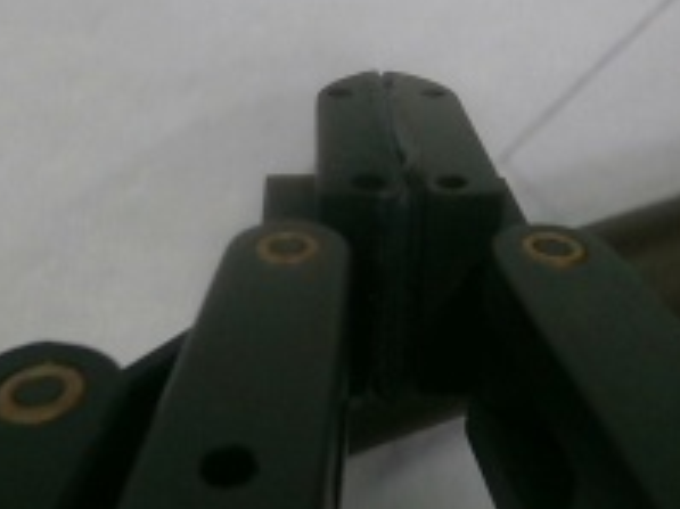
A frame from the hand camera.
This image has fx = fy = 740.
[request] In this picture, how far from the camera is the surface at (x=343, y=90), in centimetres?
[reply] 10.9 cm
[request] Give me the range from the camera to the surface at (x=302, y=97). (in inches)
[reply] 4.4 in
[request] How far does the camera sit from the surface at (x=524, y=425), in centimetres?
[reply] 7.5 cm
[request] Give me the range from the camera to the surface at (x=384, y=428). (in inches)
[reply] 4.1 in
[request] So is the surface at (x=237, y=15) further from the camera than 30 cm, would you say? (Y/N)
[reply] N
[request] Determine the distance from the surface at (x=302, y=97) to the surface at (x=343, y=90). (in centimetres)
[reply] 0.6 cm
